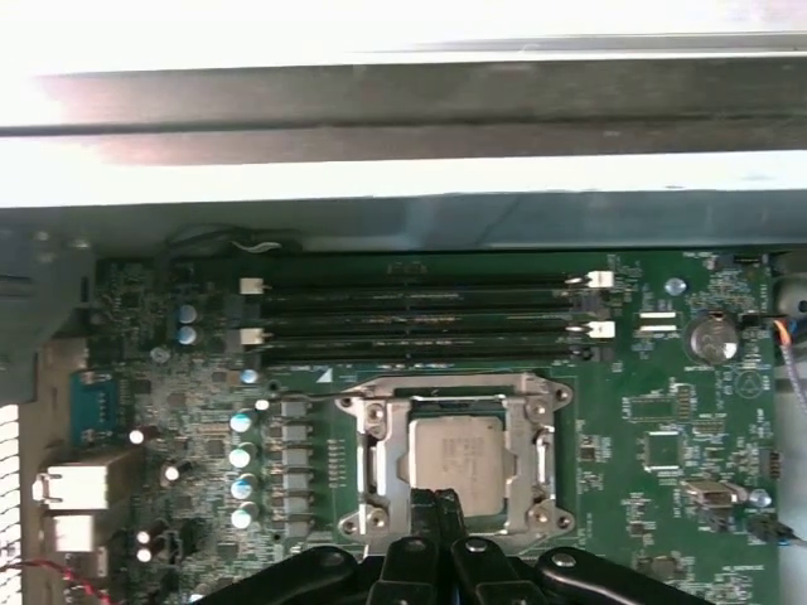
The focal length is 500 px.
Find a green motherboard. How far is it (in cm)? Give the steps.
Pixel: (250, 353)
Edge pixels: (72, 427), (772, 427)
Size in pixels = 772 - 72 = 700 px
Actual size ~ 30.4 cm
Depth = focal length * actual size / size in pixels = 500 * 30.4 / 700 = 21.7 cm
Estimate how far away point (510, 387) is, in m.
0.22
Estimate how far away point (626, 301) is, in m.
0.22
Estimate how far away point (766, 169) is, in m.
0.07
